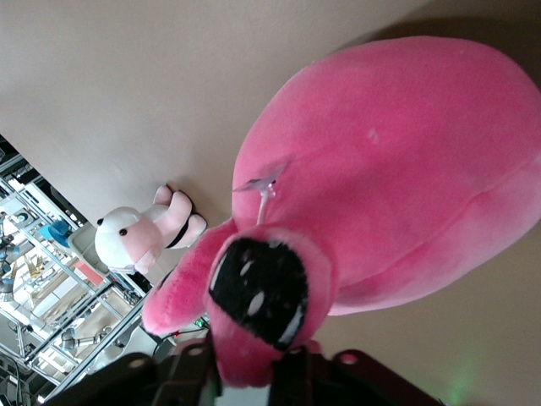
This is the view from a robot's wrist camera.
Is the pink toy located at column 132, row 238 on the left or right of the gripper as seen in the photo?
left
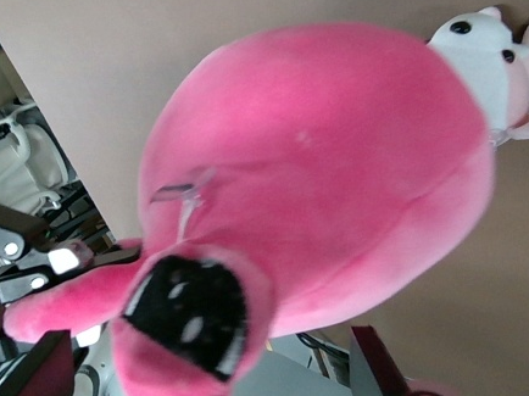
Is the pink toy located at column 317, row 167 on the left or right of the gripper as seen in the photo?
right
